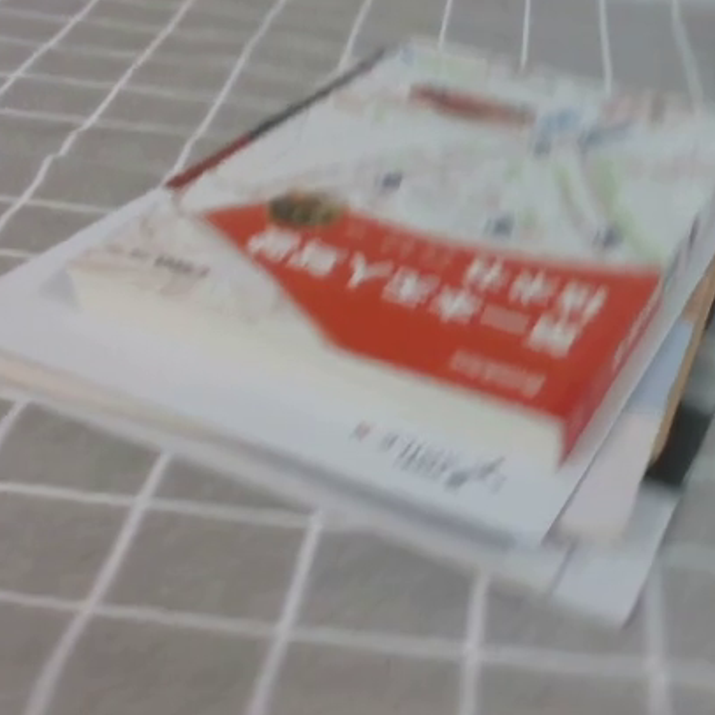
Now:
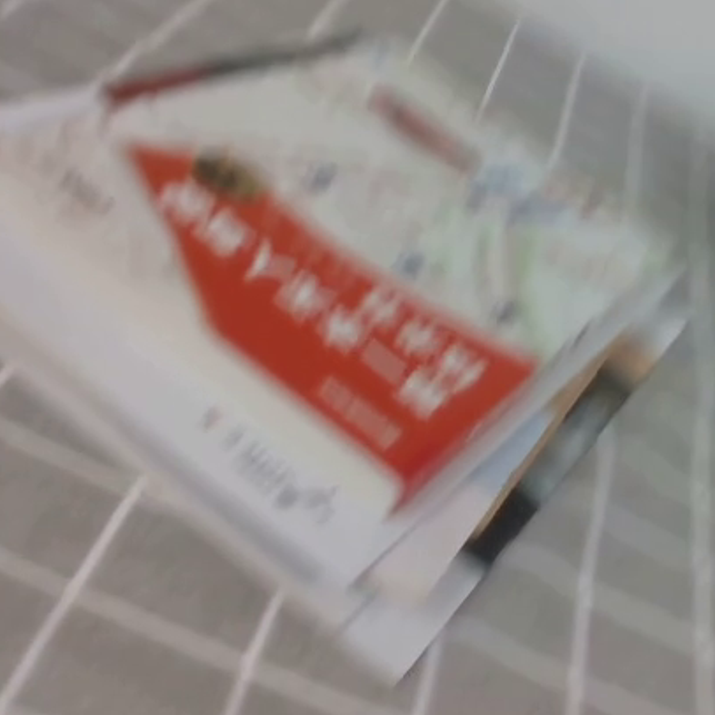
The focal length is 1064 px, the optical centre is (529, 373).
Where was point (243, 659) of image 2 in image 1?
[465, 646]
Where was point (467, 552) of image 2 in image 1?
[652, 480]
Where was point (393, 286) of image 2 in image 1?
[491, 250]
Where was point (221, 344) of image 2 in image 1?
[344, 359]
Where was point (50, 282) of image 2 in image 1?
[173, 361]
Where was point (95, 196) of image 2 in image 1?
[187, 268]
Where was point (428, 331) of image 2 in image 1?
[539, 279]
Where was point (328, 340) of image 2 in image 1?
[445, 318]
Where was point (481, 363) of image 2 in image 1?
[602, 290]
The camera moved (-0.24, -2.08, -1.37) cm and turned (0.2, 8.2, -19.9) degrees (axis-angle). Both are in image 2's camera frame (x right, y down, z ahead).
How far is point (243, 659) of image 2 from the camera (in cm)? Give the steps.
Same point in image 1: (465, 646)
Lens distortion: small
With the camera's turn undone = (465, 646) rotated by (-0.2, -8.2, 19.9) degrees = (220, 591)
Shift in y = 591 - 659 = -68 px
Pixels from centre = 591 - 373 = 218 px
Depth = (focal length * move down - pixels from centre * move ahead) / shift = (1064 * (-2.08) - 218 * (-1.37)) / (-68) = (-2213.12 - (-298.66)) / (-68) = -1914.46 / (-68) = 28.2 cm
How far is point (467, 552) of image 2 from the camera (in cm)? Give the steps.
Same point in image 1: (652, 480)
Lens distortion: small
With the camera's turn undone = (652, 480) rotated by (-0.2, -8.2, 19.9) degrees = (458, 492)
Shift in y = 492 - 552 = -60 px
Pixels from centre = 492 - 373 = 119 px
Depth = (focal length * move down - pixels from centre * move ahead) / shift = (1064 * (-2.08) - 119 * (-1.37)) / (-60) = (-2213.12 - (-163.03)) / (-60) = -2050.09 / (-60) = 34.2 cm
